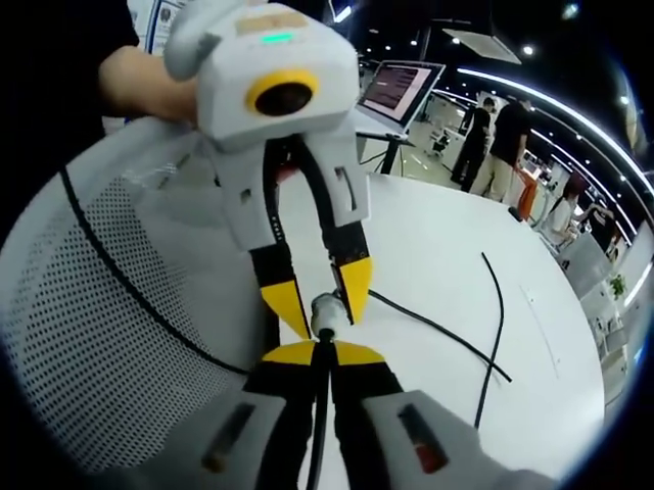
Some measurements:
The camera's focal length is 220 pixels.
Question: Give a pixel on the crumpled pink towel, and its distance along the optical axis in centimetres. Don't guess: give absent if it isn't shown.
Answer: absent

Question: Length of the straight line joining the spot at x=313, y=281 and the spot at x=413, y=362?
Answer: approximately 17.7 cm

